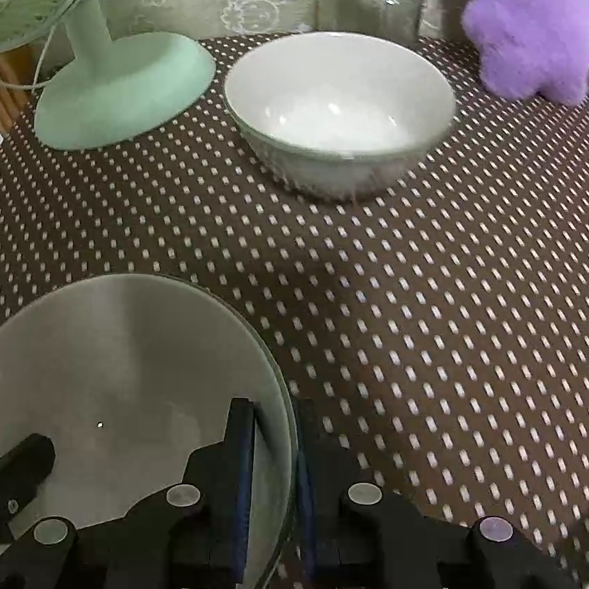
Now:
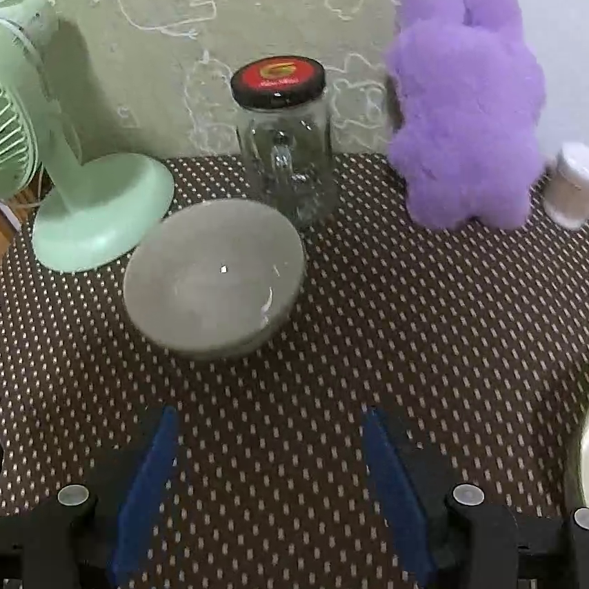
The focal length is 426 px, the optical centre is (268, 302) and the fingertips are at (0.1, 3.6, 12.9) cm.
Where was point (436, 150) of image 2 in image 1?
[517, 19]
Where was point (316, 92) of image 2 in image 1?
out of view
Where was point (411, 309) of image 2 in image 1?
[511, 168]
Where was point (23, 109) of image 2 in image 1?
out of view
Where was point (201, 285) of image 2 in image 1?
[311, 119]
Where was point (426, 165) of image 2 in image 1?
[508, 32]
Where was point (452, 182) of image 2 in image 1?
[532, 50]
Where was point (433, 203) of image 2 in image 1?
[514, 70]
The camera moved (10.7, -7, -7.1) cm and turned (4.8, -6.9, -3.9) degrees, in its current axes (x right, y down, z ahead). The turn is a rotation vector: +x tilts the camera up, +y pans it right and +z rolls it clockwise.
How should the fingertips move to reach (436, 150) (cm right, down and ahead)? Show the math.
In image 1: (517, 19)
Lens distortion: too large to triangulate
Depth ~ 29.9 cm
Right of the camera ~ 13.2 cm
Down from the camera ~ -11.9 cm
From the fingertips = (right, down, depth) - fingertips = (13.2, -11.9, 29.9) - (0.1, 3.6, 12.9) = (13.1, -15.5, 17.0) cm
Between the fingers? no
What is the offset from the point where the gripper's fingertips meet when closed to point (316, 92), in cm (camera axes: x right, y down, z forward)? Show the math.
In image 1: out of view, so can't triangulate
Depth ~ 27.3 cm
Right of the camera ~ 3.4 cm
Down from the camera ~ -14.9 cm
From the fingertips = (right, down, depth) - fingertips = (3.4, -14.9, 27.3) - (0.1, 3.6, 12.9) = (3.3, -18.5, 14.4) cm
Between the fingers? no
